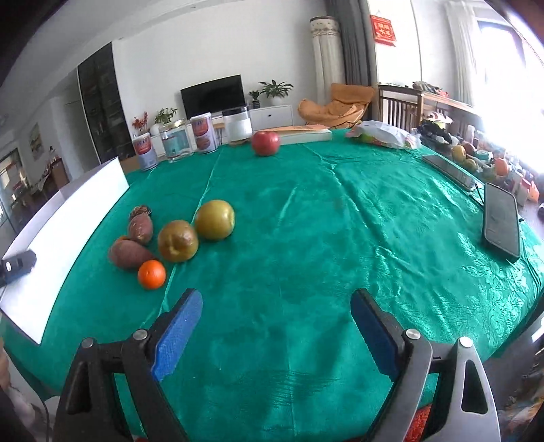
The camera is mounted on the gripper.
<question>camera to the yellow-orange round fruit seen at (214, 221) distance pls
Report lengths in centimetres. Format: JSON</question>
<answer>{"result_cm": 22.7}</answer>
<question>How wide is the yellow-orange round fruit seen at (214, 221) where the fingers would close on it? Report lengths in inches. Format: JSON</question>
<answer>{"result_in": 1.9}</answer>
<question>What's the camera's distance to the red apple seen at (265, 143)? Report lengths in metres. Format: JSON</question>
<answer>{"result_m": 0.437}</answer>
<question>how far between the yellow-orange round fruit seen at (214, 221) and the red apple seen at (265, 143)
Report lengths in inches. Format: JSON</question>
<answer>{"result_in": 11.3}</answer>
